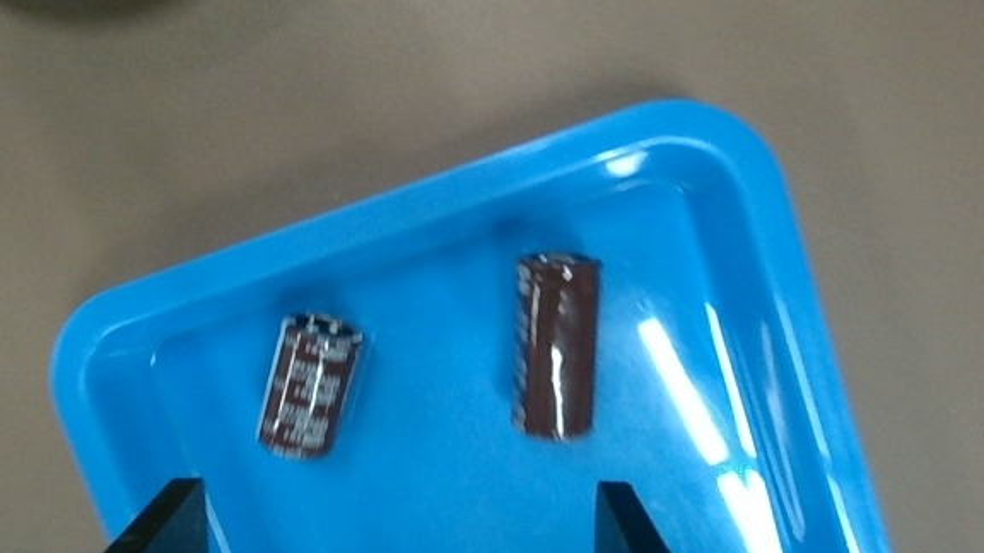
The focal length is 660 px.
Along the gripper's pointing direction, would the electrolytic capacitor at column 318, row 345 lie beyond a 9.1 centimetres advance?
no
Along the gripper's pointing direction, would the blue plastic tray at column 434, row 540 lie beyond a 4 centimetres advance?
yes
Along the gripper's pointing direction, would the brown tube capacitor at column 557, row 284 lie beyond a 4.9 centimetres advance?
yes
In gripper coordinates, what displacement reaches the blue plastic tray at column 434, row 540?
The fingertips will meet the blue plastic tray at column 434, row 540 after a gripper-frame move of 0.7 centimetres right, 5.8 centimetres down and 10.0 centimetres forward.
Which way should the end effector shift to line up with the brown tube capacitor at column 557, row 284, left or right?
Hmm, right.
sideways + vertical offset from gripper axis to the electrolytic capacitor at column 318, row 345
It's 3.3 centimetres left and 2.9 centimetres up in the gripper's frame.
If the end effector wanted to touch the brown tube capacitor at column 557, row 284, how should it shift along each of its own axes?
Measured from the fingertips in the end effector's frame, the brown tube capacitor at column 557, row 284 lies 4.9 centimetres right, 5.1 centimetres up and 6.4 centimetres forward.
